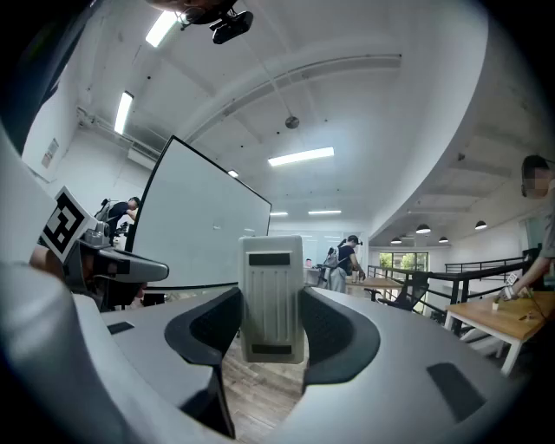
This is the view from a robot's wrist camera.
Operator: Of the whiteboard at (195, 230) and the white eraser at (272, 298), which is a longer way from the camera?
Robot: the whiteboard
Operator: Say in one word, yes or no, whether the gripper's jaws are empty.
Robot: No
Operator: Can you see whether the surface at (298, 112) or the surface at (316, 137) is farther from the camera?
Robot: the surface at (316, 137)
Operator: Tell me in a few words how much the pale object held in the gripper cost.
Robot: Can't tell from the photo.
Operator: Distance of the surface at (231, 152) from the lens? Roughly is fine.
Robot: about 3.3 m
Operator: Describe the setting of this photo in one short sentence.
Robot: It is a large indoor workspace with a high white ceiling and a wood-look floor.
Operator: Does the surface at (189, 217) fall at a range of less than 0.3 m from the camera? True or false?
Robot: false
